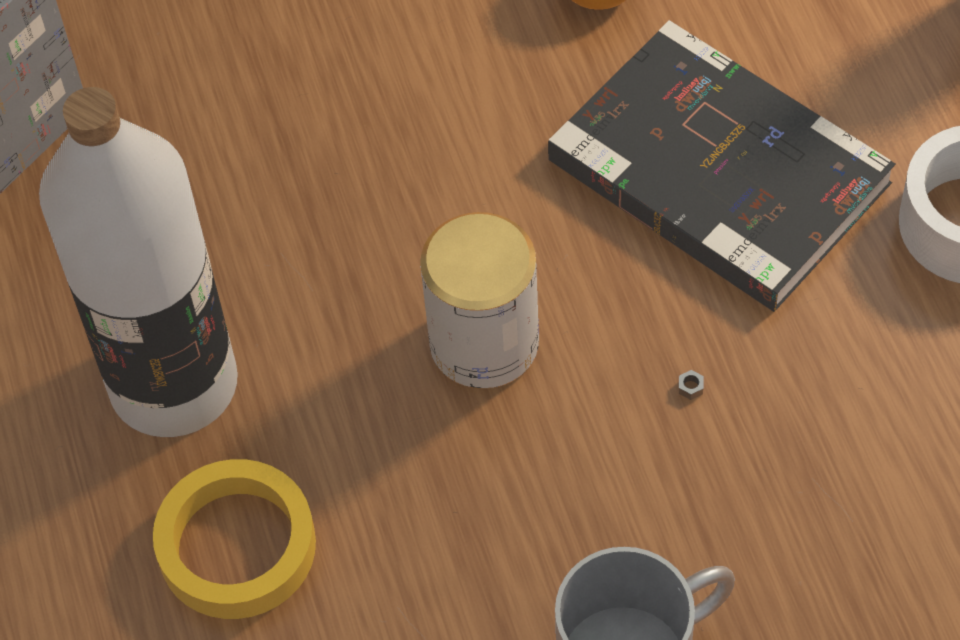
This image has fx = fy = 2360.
Taking depth into account, the mug near (635, 597) and the nut near (693, 378) are 17 cm apart.
Taking depth into account, the can near (481, 299) and the bottle near (138, 269) are 22 cm apart.
Taking depth into account, the spot at (387, 88) and the spot at (353, 51) are 4 cm apart.
Taking depth into account, the spot at (286, 144) and the spot at (548, 430) are 30 cm apart.
Taking depth into account, the spot at (679, 263) and the spot at (452, 438) are 21 cm apart.
